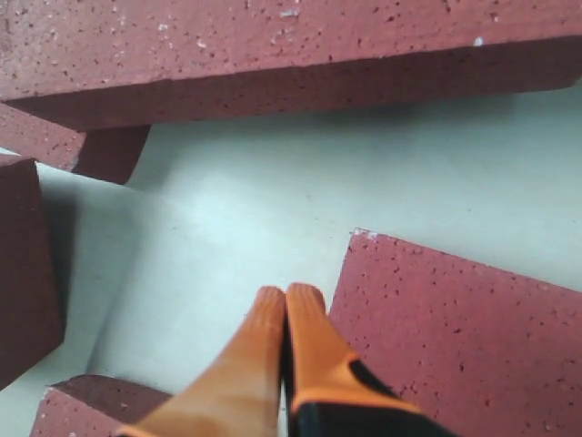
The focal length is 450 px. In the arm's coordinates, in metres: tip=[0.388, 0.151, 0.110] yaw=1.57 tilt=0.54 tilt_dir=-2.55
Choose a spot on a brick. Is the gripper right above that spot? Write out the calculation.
Brick: pixel (476, 340)
Where the gripper would land: (341, 287)
Offset right in the picture: about 0.054 m
Offset up in the picture: about -0.018 m
Picture right, in the arm's axes = (cos(yaw), sin(yaw)) = (cos(1.57), sin(1.57)) = (0.001, 1.000)
Picture up, in the arm's axes = (-sin(yaw), cos(yaw)) = (-1.000, 0.001)
Move = offset right * picture right + offset up * picture up = 0.054 * (0.001, 1.000) + (-0.018) * (-1.000, 0.001) = (0.018, 0.054) m
Goal = tip + move = (0.388, 0.151) + (0.018, 0.054) = (0.406, 0.205) m
Length of the move = sqrt(0.018^2 + 0.054^2) = 0.057 m
Lined up (within 0.02 m)? 0.057 >= 0.02, so no
